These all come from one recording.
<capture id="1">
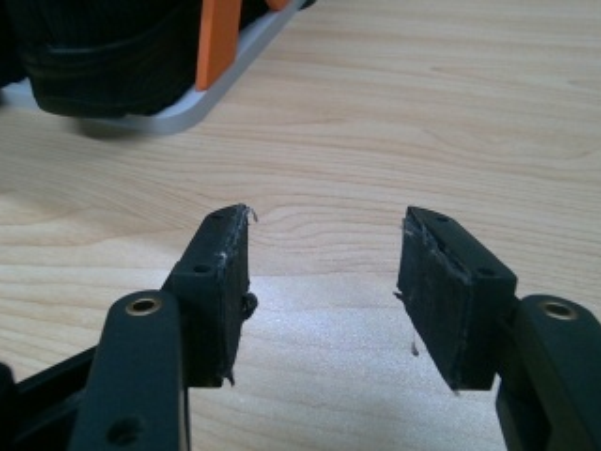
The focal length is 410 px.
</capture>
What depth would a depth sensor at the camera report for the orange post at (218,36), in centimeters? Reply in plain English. In this image, the depth of the orange post at (218,36) is roughly 23.8 centimetres.
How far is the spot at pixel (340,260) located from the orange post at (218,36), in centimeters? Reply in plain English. As the crow flies, the spot at pixel (340,260) to the orange post at (218,36) is 15.6 centimetres.
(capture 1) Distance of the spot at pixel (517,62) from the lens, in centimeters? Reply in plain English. The spot at pixel (517,62) sits 25.1 centimetres from the camera.
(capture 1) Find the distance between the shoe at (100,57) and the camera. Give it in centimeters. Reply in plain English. The depth at the shoe at (100,57) is 19.9 centimetres.
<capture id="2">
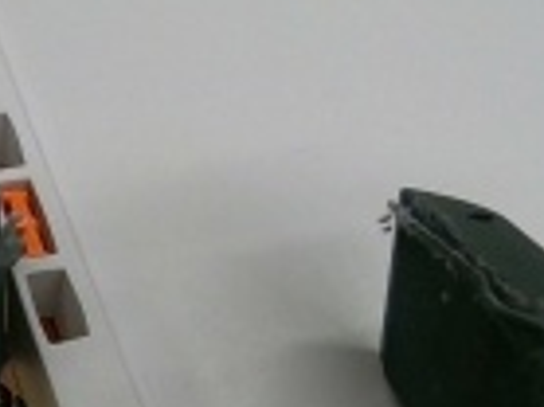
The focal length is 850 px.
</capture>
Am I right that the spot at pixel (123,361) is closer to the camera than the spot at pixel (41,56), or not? Yep
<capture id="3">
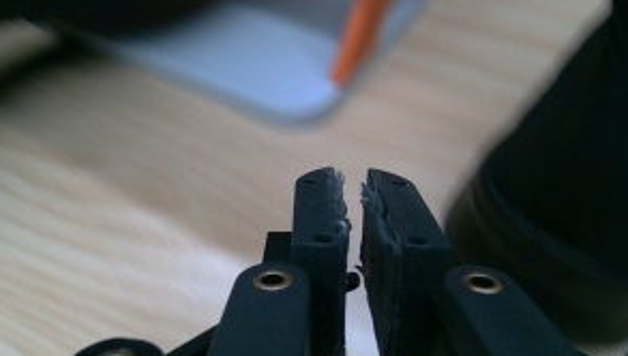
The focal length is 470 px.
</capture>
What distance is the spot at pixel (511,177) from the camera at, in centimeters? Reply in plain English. Judging by eye, the spot at pixel (511,177) is 15.7 centimetres from the camera.
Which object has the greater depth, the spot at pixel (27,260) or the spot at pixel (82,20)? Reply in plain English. For the spot at pixel (27,260) versus the spot at pixel (82,20), the deeper object is the spot at pixel (82,20).
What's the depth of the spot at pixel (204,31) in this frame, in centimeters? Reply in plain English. Seen from the camera, the spot at pixel (204,31) lies at a depth of 28.2 centimetres.
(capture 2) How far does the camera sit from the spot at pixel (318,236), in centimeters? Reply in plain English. The z-distance from the camera to the spot at pixel (318,236) is 11.8 centimetres.
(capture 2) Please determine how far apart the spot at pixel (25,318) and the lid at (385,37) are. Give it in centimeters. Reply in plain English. The lid at (385,37) lies at a distance from the spot at pixel (25,318) of about 8.8 centimetres.
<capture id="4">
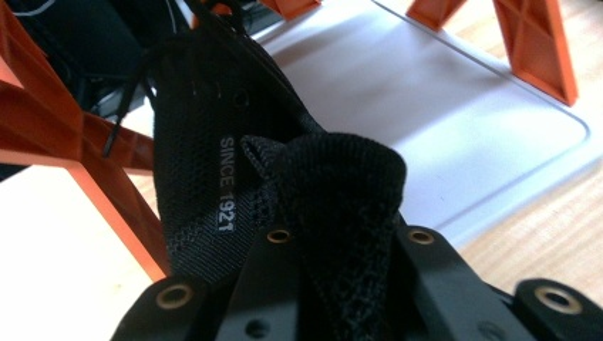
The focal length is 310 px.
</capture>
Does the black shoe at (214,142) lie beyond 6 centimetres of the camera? Yep
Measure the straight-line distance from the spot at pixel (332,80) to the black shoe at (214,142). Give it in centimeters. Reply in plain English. The straight-line distance between the spot at pixel (332,80) and the black shoe at (214,142) is 14.3 centimetres.
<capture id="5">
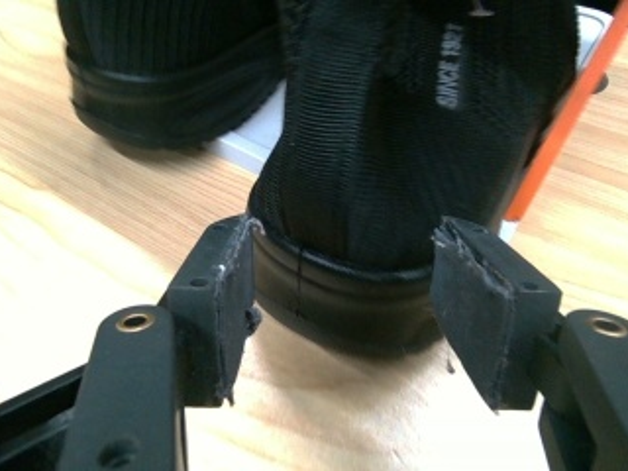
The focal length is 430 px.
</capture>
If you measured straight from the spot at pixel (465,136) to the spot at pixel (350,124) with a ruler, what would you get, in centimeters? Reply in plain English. The direct distance between the spot at pixel (465,136) and the spot at pixel (350,124) works out to 3.9 centimetres.
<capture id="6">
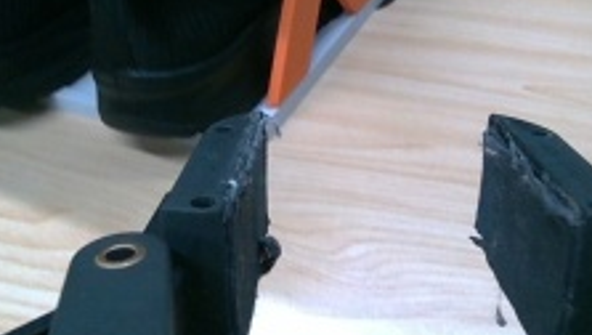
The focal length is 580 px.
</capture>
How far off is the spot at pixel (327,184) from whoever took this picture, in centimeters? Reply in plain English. The spot at pixel (327,184) lies at roughly 28.8 centimetres from the camera.
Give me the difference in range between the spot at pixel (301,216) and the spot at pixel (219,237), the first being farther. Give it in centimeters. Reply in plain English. The additional distance from the camera to the spot at pixel (301,216), beyond the spot at pixel (219,237), is 20.1 centimetres.
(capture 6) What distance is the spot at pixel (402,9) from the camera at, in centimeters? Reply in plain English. The camera sees the spot at pixel (402,9) at a depth of 40.2 centimetres.
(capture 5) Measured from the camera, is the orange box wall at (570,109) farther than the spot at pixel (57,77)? Nope
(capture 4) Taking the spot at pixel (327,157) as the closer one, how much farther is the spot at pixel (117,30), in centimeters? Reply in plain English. Seen from the camera, the spot at pixel (117,30) lies further off than the spot at pixel (327,157) by about 110.0 centimetres.
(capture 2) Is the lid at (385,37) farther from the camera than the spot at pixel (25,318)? Yep
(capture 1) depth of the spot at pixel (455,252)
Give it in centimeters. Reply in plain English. The picture puts the spot at pixel (455,252) at a depth of 8.0 centimetres.
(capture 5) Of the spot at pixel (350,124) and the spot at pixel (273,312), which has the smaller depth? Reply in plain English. Of the spot at pixel (350,124) and the spot at pixel (273,312), the lower depth value goes to the spot at pixel (350,124).
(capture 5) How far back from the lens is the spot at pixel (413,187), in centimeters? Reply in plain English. The depth of the spot at pixel (413,187) is 13.1 centimetres.
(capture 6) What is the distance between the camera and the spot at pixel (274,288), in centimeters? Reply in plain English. The camera is separated from the spot at pixel (274,288) by 24.8 centimetres.
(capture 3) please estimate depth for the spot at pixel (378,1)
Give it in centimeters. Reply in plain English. The depth of the spot at pixel (378,1) is 23.4 centimetres.
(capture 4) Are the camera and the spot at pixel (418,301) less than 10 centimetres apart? Yep
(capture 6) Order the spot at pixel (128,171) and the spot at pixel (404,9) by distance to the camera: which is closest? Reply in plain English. Looking at the spot at pixel (128,171) and the spot at pixel (404,9), what sits nearer the lens is the spot at pixel (128,171).
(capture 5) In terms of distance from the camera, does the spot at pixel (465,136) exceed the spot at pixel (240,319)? Yep
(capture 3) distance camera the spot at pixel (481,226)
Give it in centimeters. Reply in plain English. The depth of the spot at pixel (481,226) is 16.3 centimetres.
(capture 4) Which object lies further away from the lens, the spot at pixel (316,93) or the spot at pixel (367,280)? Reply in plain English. Ranking the spot at pixel (316,93) and the spot at pixel (367,280) by depth, the farther comes out as the spot at pixel (316,93).
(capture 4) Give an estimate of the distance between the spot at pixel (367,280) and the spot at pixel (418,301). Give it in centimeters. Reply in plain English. distance from the spot at pixel (367,280) to the spot at pixel (418,301) is roughly 1.1 centimetres
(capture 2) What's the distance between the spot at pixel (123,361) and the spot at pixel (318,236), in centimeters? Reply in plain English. Between the spot at pixel (123,361) and the spot at pixel (318,236), the distance is 3.6 centimetres.
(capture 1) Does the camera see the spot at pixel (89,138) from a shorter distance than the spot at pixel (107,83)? Nope
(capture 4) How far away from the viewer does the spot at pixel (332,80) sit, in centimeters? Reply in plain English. The depth of the spot at pixel (332,80) is 24.4 centimetres.
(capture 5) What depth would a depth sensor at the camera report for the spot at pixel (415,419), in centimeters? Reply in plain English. The spot at pixel (415,419) appears at a camera distance of 14.7 centimetres.
